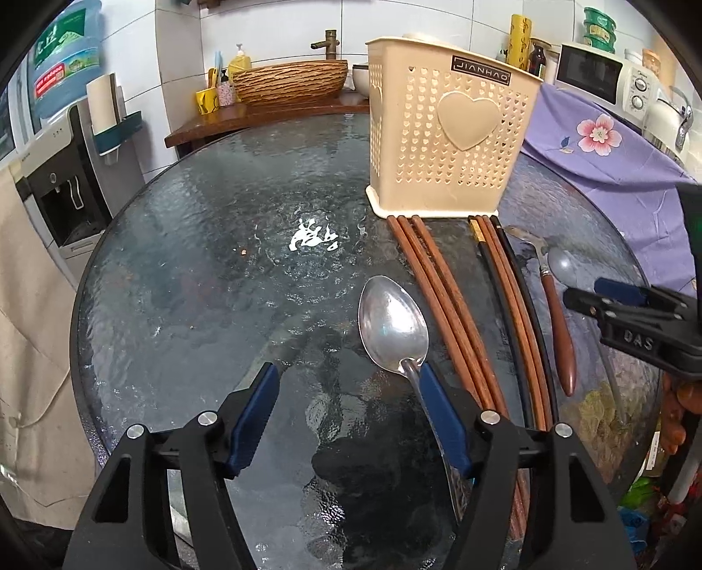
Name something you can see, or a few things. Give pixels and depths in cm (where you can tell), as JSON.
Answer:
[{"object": "chopsticks", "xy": [443, 302], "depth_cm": 16.4}, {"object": "metal spoon", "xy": [393, 326], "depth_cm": 13.9}, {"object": "beige holder", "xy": [448, 144], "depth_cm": 17.8}, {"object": "round glass table", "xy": [184, 245]}]

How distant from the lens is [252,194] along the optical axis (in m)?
0.265

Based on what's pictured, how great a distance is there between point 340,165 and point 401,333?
25.9 centimetres

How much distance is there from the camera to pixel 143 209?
0.266m

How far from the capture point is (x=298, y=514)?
9.0 cm

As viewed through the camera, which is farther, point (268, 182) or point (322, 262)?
point (268, 182)

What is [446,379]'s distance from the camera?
136mm

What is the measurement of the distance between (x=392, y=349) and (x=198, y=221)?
0.226 meters

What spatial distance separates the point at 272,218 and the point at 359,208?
0.081m

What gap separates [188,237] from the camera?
0.218 metres

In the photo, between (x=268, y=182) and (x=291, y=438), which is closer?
(x=291, y=438)

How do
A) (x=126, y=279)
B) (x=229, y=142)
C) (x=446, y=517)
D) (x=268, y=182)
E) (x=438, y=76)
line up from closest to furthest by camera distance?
(x=446, y=517)
(x=438, y=76)
(x=126, y=279)
(x=268, y=182)
(x=229, y=142)

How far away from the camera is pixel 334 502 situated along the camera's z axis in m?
0.095

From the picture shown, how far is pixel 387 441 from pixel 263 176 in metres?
0.309

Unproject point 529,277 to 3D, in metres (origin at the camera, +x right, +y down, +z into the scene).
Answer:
(0.149, -0.014, 0.188)

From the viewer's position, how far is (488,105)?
147 millimetres

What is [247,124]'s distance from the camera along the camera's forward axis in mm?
608

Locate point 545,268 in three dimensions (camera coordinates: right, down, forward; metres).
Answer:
(0.153, -0.020, 0.171)
